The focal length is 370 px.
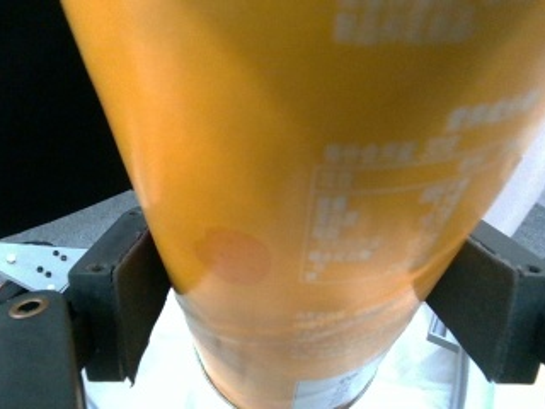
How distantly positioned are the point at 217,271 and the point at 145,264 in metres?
0.03

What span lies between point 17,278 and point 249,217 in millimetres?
279

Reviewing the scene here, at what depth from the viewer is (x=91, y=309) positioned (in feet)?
0.23

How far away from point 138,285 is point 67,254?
0.27 meters

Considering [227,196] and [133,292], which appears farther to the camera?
[133,292]

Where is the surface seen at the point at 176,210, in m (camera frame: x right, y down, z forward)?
(-0.015, 0.001, 0.058)

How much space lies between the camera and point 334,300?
0.07 metres

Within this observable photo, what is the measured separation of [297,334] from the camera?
0.239 ft

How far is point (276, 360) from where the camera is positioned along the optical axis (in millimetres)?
81

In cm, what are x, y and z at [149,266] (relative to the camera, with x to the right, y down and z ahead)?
(-2.8, 1.4, 8.4)

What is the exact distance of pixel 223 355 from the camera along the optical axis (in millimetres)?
88

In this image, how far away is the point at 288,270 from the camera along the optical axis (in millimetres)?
59

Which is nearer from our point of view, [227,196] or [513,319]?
[227,196]

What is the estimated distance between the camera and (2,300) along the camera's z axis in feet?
0.89

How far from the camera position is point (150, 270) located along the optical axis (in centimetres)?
8.5

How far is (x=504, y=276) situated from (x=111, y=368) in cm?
8.3
